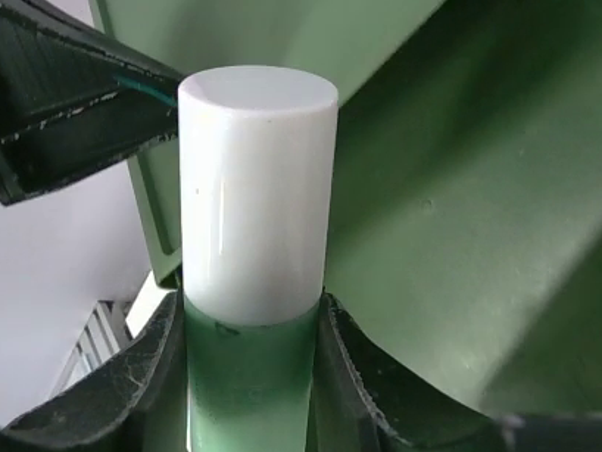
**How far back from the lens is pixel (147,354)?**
The camera is 100 millimeters from pixel (147,354).

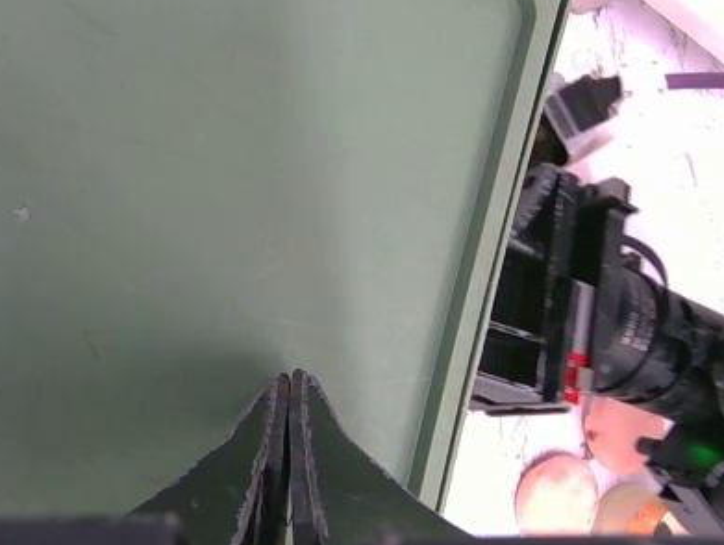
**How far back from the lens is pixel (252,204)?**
The camera is 144 millimeters from pixel (252,204).

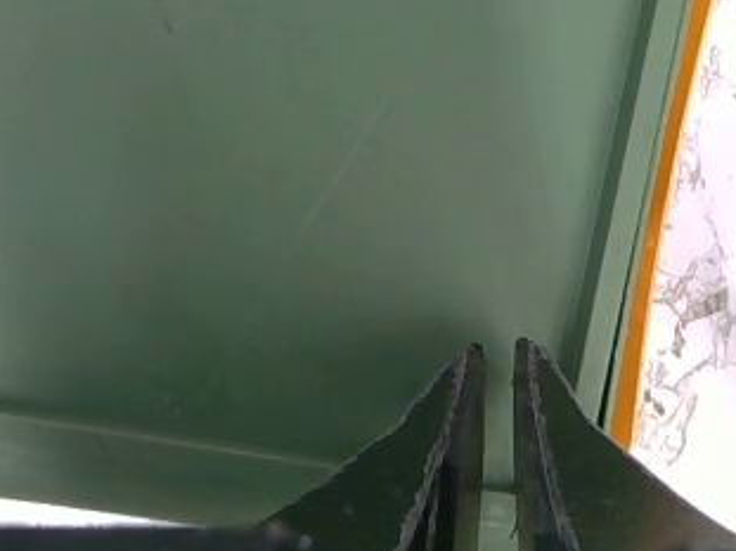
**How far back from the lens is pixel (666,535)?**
The camera is 79 millimeters from pixel (666,535).

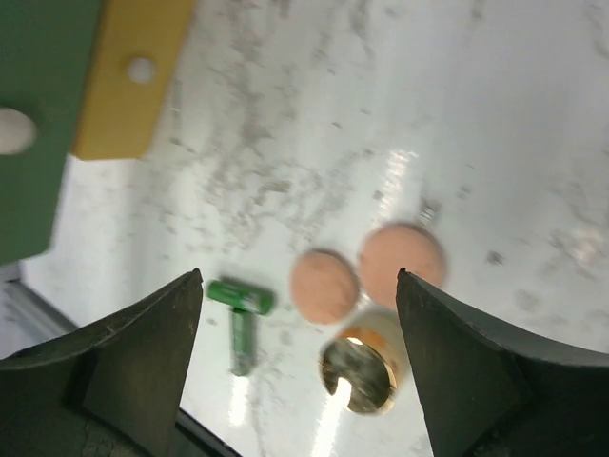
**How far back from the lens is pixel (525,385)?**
The camera is 64 millimeters from pixel (525,385).

